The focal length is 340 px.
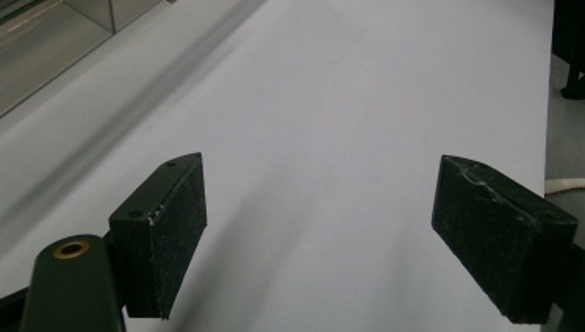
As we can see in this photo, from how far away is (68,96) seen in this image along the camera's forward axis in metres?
0.15

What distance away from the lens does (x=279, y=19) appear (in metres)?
0.21

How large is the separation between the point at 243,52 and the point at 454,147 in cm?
13.1

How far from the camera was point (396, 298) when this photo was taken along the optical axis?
0.14m

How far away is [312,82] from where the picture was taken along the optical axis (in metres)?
0.19

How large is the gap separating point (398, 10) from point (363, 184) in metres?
0.15

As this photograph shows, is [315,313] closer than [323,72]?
Yes

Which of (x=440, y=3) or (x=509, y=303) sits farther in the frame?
(x=440, y=3)

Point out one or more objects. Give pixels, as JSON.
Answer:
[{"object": "clear box", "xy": [24, 30]}]

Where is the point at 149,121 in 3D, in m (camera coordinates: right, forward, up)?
(-0.064, 0.151, 0.020)

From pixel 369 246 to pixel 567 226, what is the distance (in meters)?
0.09

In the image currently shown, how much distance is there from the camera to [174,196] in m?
0.07

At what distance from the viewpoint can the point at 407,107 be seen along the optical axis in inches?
7.91

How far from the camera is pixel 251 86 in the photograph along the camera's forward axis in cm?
17.6

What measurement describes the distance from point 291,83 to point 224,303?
0.380 feet

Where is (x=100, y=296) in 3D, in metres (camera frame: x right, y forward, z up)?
(-0.031, 0.054, -0.021)

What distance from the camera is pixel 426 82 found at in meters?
0.22
